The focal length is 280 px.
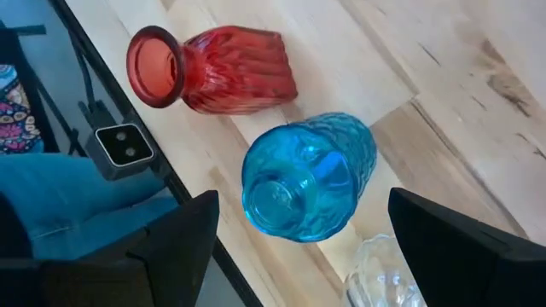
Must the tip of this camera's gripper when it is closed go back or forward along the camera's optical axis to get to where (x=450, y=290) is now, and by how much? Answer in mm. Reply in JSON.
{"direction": "back", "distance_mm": 36}

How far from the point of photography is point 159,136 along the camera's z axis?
0.957 feet

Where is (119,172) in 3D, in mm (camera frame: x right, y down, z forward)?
(-149, 17, 256)

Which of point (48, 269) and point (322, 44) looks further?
point (322, 44)

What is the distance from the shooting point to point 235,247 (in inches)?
11.04

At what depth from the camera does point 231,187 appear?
26.5cm

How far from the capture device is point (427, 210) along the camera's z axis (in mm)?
83

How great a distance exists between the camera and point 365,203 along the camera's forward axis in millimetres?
213

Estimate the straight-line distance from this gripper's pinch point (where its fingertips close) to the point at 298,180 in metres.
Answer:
0.01

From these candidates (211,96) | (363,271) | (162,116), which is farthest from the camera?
(162,116)

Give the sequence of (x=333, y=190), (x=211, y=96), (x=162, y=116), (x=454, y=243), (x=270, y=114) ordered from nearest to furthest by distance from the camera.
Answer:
1. (x=454, y=243)
2. (x=333, y=190)
3. (x=211, y=96)
4. (x=270, y=114)
5. (x=162, y=116)

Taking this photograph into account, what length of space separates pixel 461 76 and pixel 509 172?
67 millimetres

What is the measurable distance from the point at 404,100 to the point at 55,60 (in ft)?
6.93

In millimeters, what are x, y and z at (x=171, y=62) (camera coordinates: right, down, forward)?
(-50, -43, 128)

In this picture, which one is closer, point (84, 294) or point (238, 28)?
point (84, 294)

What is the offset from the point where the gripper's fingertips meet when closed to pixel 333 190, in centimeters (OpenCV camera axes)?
(1.4, -0.2, 1.7)

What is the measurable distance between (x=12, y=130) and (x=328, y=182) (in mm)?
2136

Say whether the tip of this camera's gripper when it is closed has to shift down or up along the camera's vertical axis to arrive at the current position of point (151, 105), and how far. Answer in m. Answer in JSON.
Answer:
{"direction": "up", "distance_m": 0.043}

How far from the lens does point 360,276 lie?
0.636 ft

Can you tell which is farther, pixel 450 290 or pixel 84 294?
pixel 450 290

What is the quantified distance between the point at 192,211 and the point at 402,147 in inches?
6.25

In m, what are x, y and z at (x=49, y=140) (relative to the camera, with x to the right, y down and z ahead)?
(-1.414, -0.086, 1.691)

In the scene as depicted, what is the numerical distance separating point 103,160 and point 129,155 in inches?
0.86

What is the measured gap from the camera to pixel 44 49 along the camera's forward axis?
167.5 cm

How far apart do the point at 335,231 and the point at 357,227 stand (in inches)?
3.67

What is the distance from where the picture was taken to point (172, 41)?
4.91 inches

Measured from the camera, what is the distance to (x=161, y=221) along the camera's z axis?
0.252 ft
